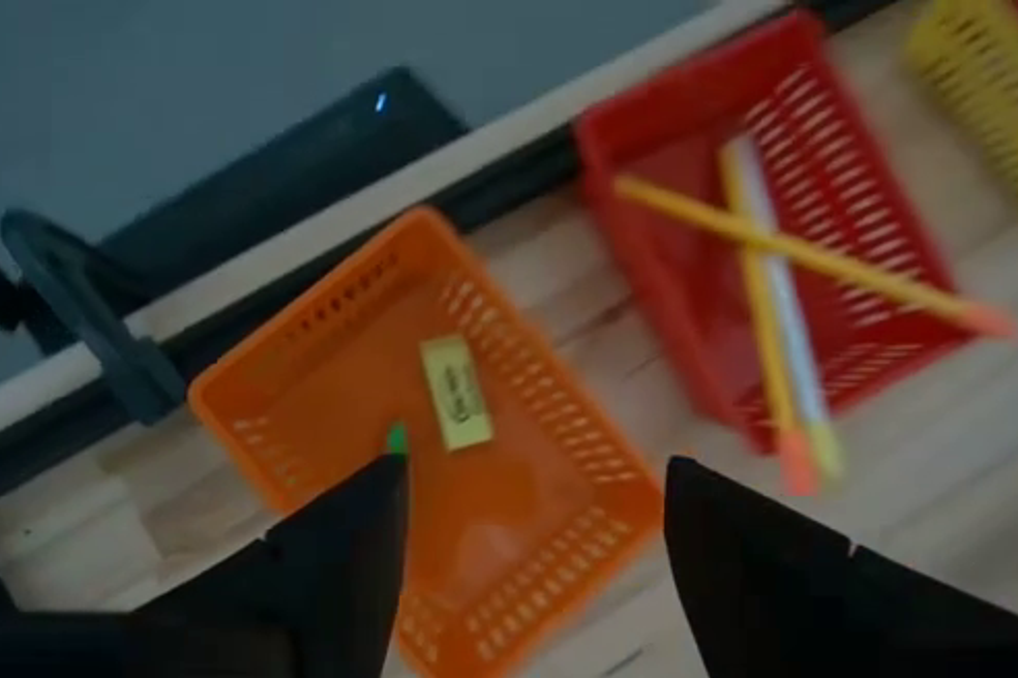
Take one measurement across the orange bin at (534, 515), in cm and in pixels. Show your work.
True size ≈ 15.0 cm
Edges: (302, 296), (567, 614)
Size in the image = √((567 - 302)² + (614 - 296)²) = 414 px
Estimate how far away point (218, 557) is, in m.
0.283
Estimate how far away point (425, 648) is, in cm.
24.7
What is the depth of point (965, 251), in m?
0.332
